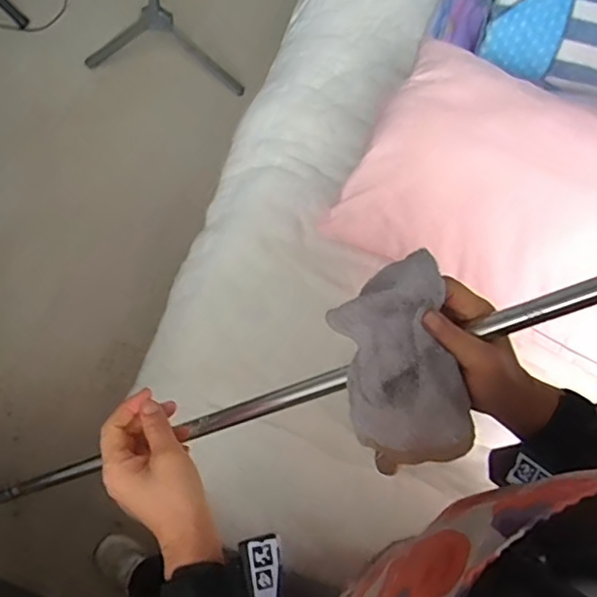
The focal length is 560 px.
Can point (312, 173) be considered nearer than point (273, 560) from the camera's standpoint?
No

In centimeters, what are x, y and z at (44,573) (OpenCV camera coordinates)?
(-55.6, 60.4, 123.0)

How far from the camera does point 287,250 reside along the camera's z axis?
942 mm

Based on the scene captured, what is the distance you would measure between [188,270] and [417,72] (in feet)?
1.61

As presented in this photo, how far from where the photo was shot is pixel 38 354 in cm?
142.7

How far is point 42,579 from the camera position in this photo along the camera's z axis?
1.23 meters

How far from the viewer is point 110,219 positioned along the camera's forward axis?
164.2cm

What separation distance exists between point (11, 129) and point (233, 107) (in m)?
0.70

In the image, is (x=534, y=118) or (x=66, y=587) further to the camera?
(x=66, y=587)

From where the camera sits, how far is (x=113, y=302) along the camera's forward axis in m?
1.52

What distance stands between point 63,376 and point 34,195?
656mm

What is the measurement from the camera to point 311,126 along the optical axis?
1.03 m

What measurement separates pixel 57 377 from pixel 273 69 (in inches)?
34.90

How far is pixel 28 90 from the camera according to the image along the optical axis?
168.7 cm

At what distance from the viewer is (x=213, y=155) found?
5.331 ft

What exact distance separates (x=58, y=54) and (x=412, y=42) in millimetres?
1121

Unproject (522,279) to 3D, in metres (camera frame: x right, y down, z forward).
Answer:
(0.322, -0.027, 0.805)

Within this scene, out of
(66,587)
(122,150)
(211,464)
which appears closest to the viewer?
(211,464)

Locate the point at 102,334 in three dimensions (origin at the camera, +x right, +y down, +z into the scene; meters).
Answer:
(-0.513, 0.095, 1.470)

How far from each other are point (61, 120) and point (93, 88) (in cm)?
14.1

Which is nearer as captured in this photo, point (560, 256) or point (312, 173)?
point (560, 256)

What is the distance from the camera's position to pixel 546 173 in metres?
0.76

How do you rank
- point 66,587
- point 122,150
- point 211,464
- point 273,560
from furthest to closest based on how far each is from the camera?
point 122,150 > point 66,587 > point 211,464 > point 273,560
